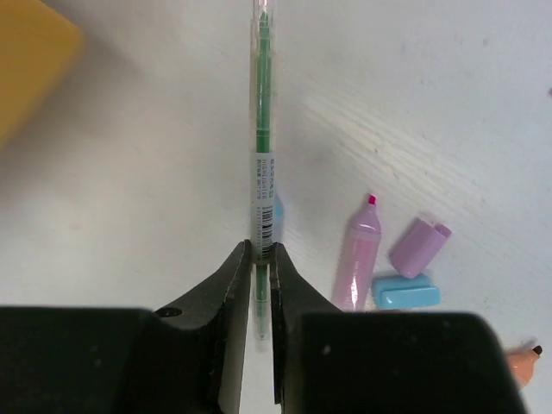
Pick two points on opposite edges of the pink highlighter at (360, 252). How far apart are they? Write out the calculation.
Real size ≈ 2.6 cm
Endpoints: (342, 248), (376, 256)
Apparent size = sqrt((376 - 342)^2 + (256 - 248)^2) = 35 px
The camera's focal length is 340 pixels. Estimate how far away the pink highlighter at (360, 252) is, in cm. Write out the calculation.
Depth = focal length * real size / apparent size = 340 * 2.6 / 35 = 25.3 cm
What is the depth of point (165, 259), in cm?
28.6
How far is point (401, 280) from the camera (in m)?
0.25
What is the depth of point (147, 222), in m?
0.28
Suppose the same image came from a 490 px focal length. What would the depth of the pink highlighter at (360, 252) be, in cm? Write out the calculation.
Depth = focal length * real size / apparent size = 490 * 2.6 / 35 = 36.4 cm
